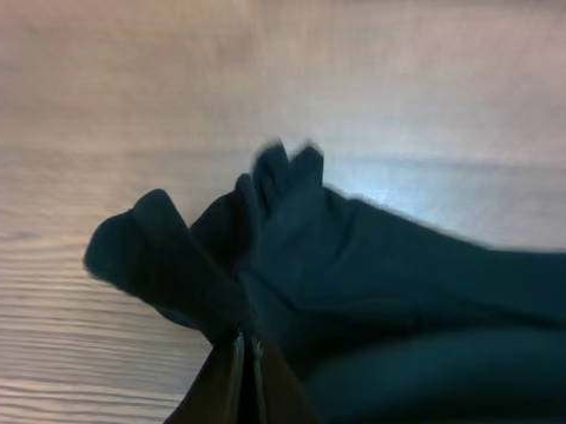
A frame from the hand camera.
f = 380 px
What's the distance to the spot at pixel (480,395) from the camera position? It's roughly 12 inches from the lens.
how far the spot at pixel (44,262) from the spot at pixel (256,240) I get 7 inches.
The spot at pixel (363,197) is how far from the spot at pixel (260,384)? It's about 11 inches.
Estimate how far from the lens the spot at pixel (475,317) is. I'd estimate 13 inches.
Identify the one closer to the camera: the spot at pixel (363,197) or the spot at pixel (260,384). The spot at pixel (260,384) sits closer.
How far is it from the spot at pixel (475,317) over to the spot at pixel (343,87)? About 9 inches apart.
